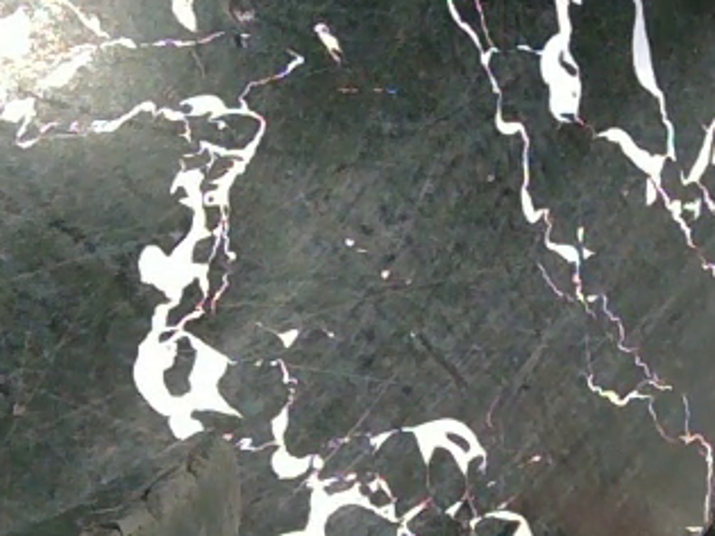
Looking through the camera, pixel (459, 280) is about 8.6 inches away.
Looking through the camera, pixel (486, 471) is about 9.7 inches away.
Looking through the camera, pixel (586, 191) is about 9.3 inches away.
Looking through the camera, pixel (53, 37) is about 6.1 inches away.
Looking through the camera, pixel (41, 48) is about 6.1 inches away.
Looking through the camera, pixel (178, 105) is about 6.7 inches away.
